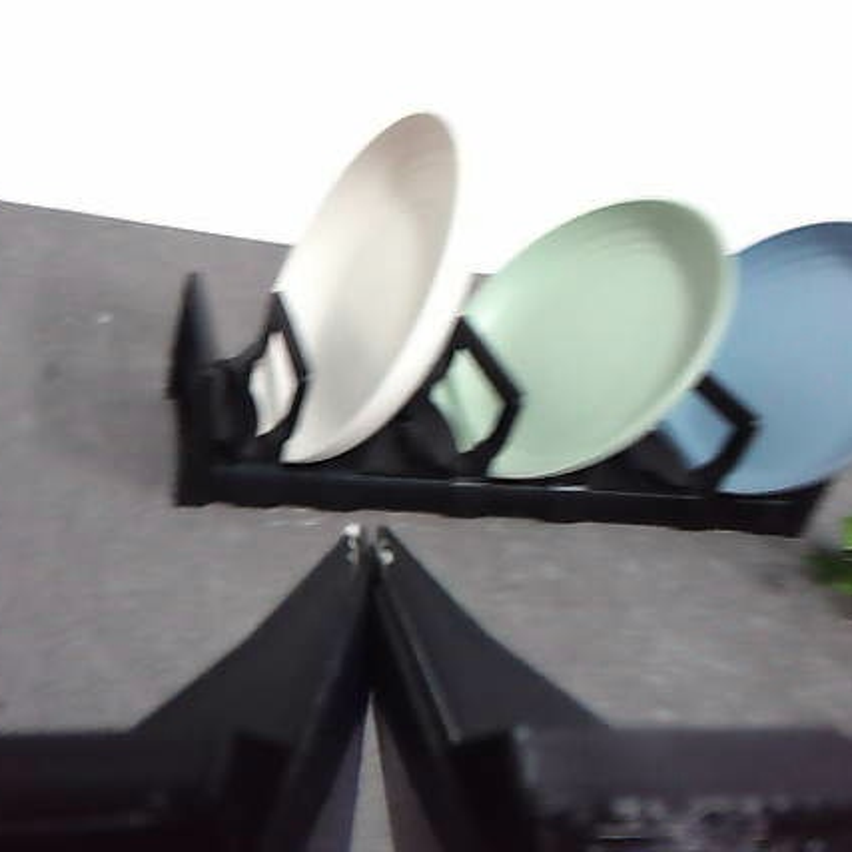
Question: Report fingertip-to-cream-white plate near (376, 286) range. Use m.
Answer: 0.379

